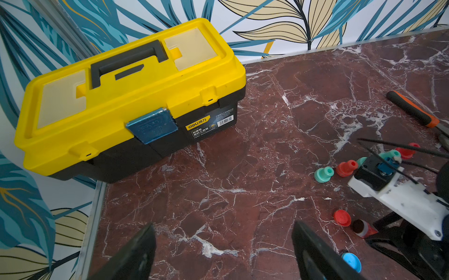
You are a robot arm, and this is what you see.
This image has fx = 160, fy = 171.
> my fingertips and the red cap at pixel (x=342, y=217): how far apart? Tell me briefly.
About 12.2 inches straight-line.
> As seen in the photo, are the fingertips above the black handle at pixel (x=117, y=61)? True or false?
False.
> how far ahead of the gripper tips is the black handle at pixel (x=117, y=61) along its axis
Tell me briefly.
The black handle at pixel (x=117, y=61): 9.5 inches.
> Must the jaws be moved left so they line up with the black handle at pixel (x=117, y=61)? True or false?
true
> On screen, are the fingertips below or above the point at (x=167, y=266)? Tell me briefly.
In the camera image, the fingertips are above the point at (x=167, y=266).
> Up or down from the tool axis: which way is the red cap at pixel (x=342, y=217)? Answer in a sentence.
Go down.
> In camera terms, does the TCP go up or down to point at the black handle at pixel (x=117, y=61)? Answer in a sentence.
The gripper should go up.
